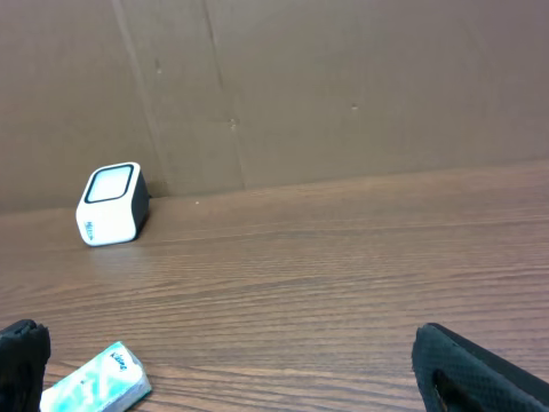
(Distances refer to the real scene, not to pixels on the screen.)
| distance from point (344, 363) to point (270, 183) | 39.2cm |
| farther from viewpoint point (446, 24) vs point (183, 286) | point (446, 24) |
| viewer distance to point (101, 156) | 67.4cm |
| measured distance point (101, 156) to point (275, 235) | 39.3cm |
